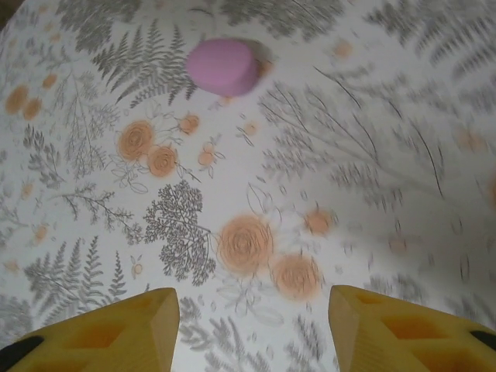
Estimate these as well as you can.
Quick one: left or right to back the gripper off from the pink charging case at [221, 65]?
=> right
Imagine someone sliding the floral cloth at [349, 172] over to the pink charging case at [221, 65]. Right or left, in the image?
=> left
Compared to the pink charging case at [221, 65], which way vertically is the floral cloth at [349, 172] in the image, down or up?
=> down
